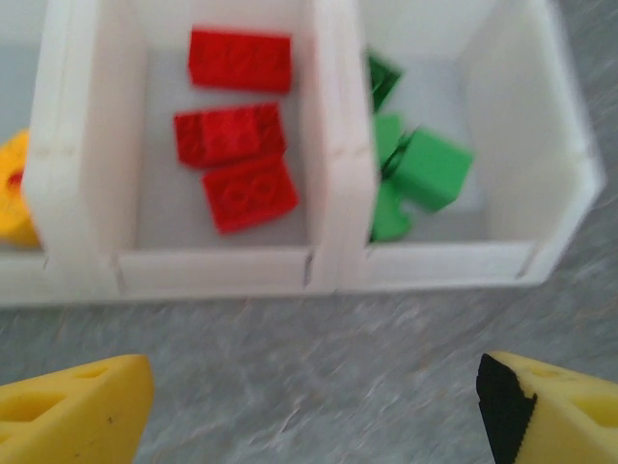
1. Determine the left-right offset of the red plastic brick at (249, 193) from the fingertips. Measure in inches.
left: 1.3
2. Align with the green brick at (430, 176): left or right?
right
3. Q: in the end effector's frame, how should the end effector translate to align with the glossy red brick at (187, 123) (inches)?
left: 2.8, up: 1.3
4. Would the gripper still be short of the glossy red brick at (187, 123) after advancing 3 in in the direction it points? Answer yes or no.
Yes.
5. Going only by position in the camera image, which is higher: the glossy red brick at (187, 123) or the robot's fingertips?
The glossy red brick at (187, 123).
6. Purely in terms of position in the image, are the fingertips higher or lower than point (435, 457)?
Higher.
